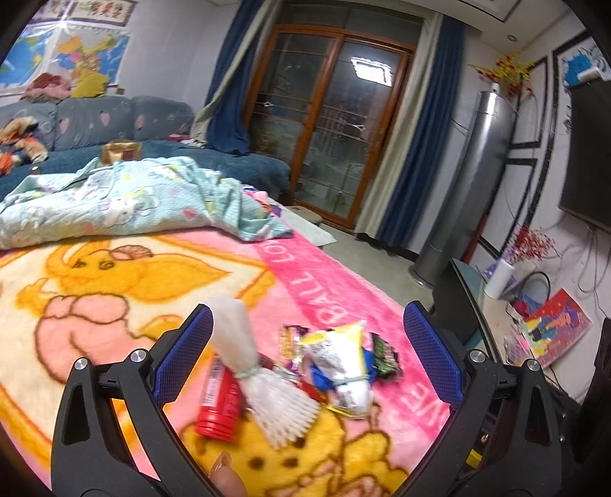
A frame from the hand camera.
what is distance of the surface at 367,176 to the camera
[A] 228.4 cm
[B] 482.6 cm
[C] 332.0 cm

A

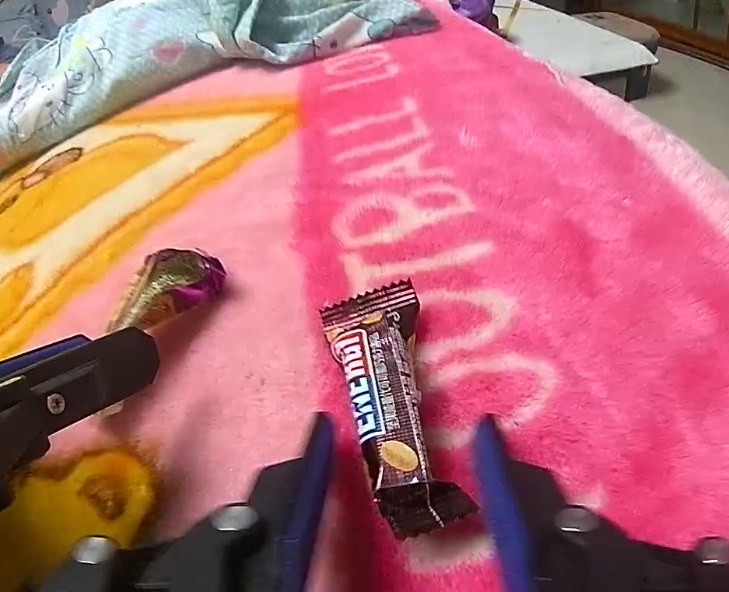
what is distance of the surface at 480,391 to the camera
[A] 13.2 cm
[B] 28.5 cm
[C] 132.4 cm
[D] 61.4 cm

A

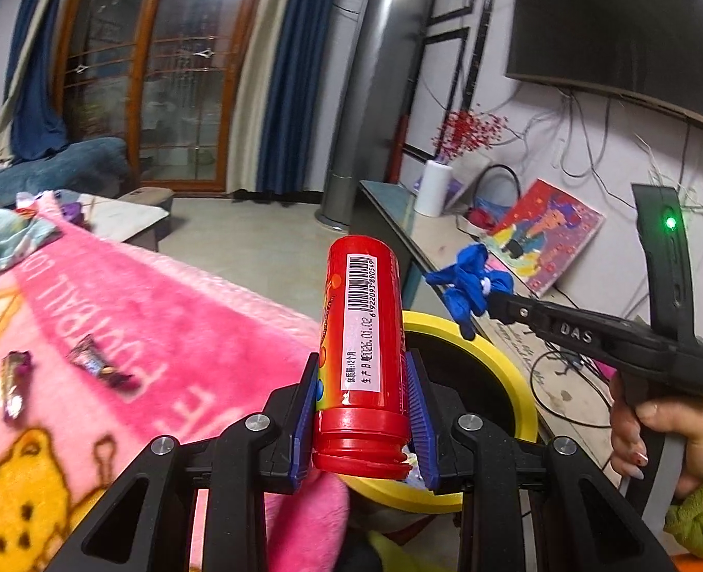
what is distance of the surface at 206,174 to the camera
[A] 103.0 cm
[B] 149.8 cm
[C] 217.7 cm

C

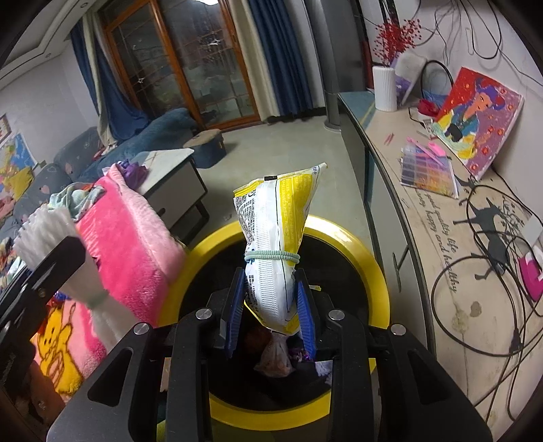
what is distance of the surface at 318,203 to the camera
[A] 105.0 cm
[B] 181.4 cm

A

